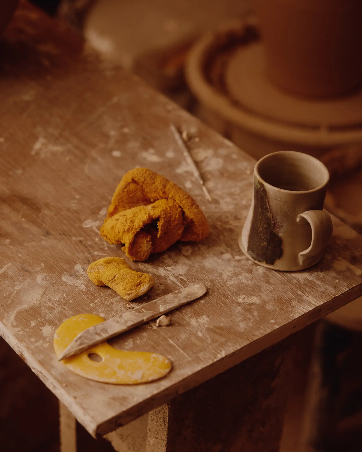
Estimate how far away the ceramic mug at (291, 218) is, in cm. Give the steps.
Opposite edges: (287, 151), (287, 271)
Actual size across the line of sight ≈ 13.3 cm
Apparent size = 271 - 151 = 120 px
Focal length ≈ 1170 px
Distance from the camera = focal length × actual size / apparent size = 1170 × 13.3 / 120 = 129.7 cm
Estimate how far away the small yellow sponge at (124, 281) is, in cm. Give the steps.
Opposite edges: (92, 263), (147, 291)
Actual size across the line of sight ≈ 6.8 cm
Apparent size = √((147 - 92)² + (291 - 263)²) = 62 px
Distance from the camera = focal length × actual size / apparent size = 1170 × 6.8 / 62 = 128.3 cm
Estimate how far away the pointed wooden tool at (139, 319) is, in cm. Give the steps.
Opposite edges: (62, 351), (205, 286)
Actual size across the line of sight ≈ 16.6 cm
Apparent size = √((205 - 62)² + (351 - 286)²) = 157 px
Distance from the camera = focal length × actual size / apparent size = 1170 × 16.6 / 157 = 123.7 cm
